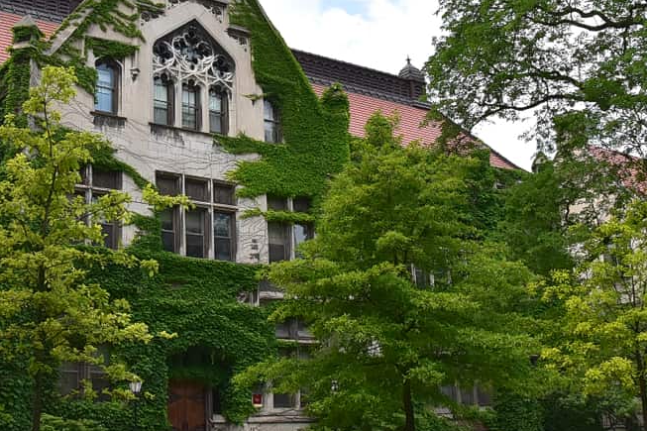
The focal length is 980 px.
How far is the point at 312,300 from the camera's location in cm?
2174

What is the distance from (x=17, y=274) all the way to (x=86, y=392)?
2.90 m

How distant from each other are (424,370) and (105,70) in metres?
16.6

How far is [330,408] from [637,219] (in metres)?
12.5

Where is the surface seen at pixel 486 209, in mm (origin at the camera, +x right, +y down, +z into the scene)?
(6733, -289, 41929)

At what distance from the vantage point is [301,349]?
3422 cm

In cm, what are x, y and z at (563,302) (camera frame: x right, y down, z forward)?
(727, 262, 3136)

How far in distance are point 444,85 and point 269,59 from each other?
35.5 feet

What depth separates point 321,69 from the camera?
43819mm

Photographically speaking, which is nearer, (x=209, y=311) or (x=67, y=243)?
(x=67, y=243)

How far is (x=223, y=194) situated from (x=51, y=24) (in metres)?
9.37

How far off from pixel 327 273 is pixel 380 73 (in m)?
27.0

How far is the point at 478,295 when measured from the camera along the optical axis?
21.4 m

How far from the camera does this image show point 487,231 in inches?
1621

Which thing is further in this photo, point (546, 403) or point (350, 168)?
point (546, 403)

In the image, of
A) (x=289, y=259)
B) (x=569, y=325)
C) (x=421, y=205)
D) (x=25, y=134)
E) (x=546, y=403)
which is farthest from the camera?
(x=546, y=403)

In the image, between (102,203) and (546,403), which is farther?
(546,403)

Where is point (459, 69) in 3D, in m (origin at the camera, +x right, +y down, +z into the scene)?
(3.48, -3.76, 25.63)

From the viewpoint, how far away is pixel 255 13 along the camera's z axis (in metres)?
35.6

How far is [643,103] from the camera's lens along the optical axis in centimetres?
2227

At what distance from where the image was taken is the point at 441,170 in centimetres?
2271

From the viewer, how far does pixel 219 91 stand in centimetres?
3422

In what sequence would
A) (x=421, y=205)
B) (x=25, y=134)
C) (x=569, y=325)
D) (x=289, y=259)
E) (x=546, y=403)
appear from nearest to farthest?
(x=25, y=134) → (x=421, y=205) → (x=569, y=325) → (x=289, y=259) → (x=546, y=403)
